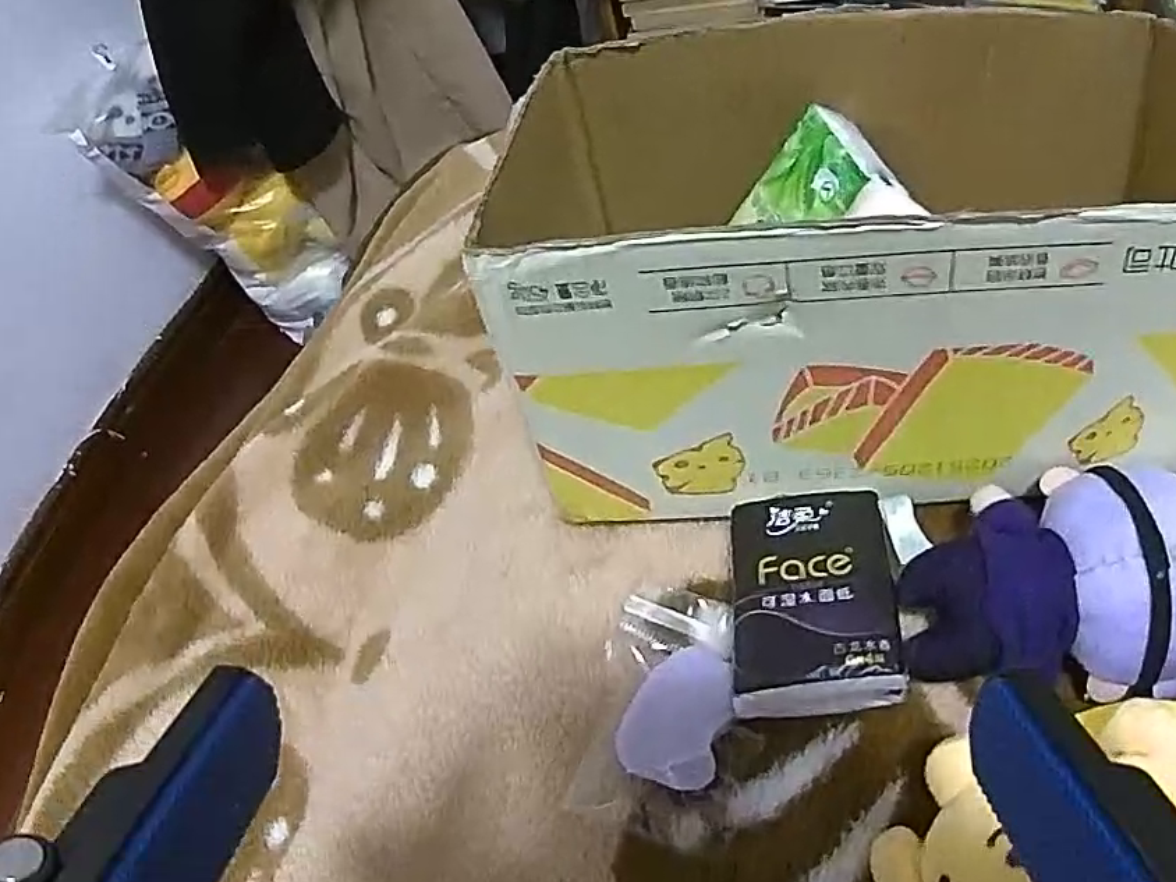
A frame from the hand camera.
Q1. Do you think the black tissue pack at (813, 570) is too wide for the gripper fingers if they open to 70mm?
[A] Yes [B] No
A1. B

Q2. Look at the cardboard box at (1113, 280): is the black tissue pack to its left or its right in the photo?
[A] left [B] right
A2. A

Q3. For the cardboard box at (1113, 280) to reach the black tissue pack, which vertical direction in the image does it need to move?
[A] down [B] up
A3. A

